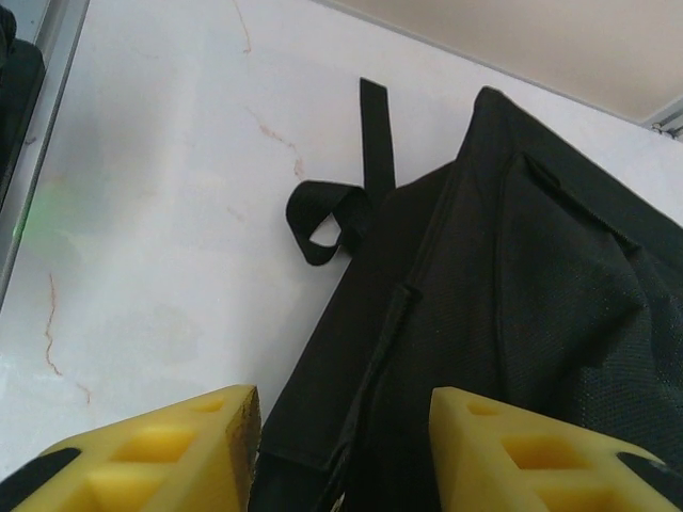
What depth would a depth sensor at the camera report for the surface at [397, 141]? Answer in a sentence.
The depth is 33.0 centimetres.
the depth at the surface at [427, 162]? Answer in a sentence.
It's 33.5 centimetres away.
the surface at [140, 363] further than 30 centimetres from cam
no
